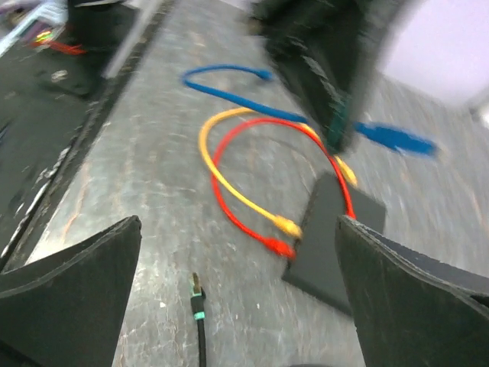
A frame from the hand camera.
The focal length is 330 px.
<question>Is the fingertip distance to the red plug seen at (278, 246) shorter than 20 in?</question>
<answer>yes</answer>
